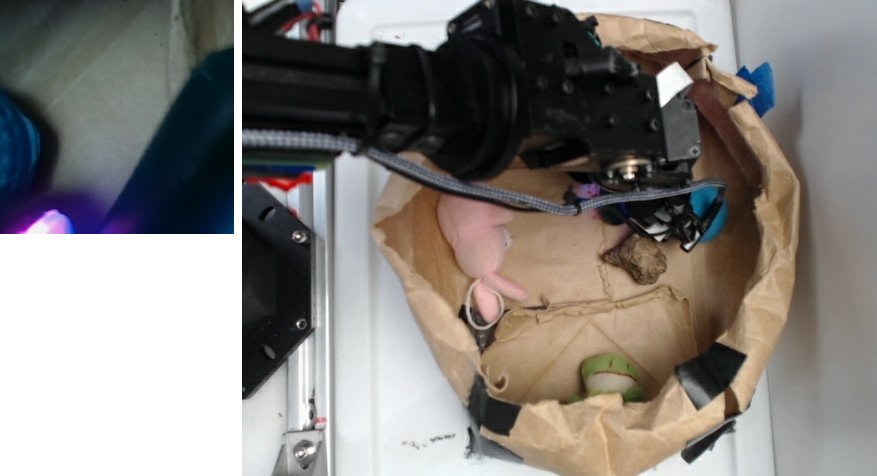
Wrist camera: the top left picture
What's the z-distance of the surface at <63, 21> from the camera? I need it in centimeters. No need to be exact.
8 cm
How much distance separates the camera from the surface at <172, 103>? I need it in centimeters. No need to be exact.
7 cm
What depth would a depth sensor at the camera report for the surface at <134, 95>? I need it in centimeters. No need to be exact.
7 cm
What's the distance from my viewpoint to the surface at <154, 11>? I need it in centimeters. No need to be exact.
8 cm
Depth estimate for the surface at <137, 132>, please. I need it in centimeters. No need to be exact.
7 cm
